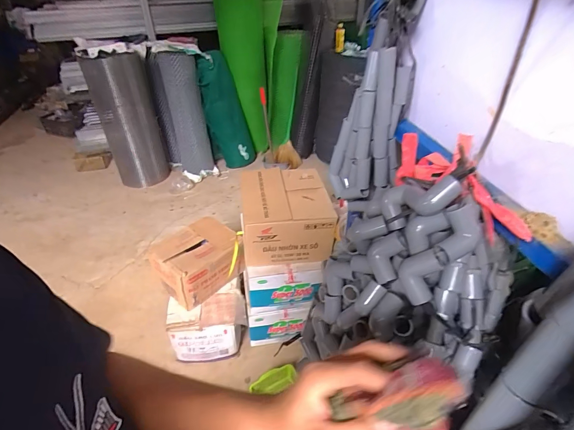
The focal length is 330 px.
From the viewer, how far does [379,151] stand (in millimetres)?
658

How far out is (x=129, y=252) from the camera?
2092 millimetres

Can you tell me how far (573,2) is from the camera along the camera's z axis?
0.378 metres

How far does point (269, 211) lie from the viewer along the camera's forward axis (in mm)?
1470

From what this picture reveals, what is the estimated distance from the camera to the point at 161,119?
269.9 cm

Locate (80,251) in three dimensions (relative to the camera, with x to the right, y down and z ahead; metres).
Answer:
(-1.322, 0.234, 2.107)

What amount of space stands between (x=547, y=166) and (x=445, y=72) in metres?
0.255

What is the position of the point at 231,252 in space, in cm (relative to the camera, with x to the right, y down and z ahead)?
(-25.4, 17.3, 149.5)

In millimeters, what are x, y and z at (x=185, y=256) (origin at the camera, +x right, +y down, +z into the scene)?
(-460, 189, 1491)

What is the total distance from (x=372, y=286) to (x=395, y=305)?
40 mm

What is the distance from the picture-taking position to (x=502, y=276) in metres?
0.451

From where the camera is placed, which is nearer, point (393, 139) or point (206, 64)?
point (393, 139)

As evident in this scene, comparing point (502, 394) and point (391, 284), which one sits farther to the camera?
point (391, 284)

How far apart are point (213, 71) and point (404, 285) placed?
8.313 feet

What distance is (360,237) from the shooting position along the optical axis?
0.486 meters

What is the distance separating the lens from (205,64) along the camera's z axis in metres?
2.553

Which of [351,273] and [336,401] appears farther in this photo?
[351,273]

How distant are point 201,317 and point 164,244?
14.79 inches

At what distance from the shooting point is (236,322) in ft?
4.842

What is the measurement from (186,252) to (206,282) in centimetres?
16.6

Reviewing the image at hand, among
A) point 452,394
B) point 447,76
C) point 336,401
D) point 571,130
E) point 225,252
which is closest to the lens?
point 452,394

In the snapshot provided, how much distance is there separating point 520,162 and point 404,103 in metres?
0.257

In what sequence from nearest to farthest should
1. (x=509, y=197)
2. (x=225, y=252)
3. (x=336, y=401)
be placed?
1. (x=336, y=401)
2. (x=509, y=197)
3. (x=225, y=252)
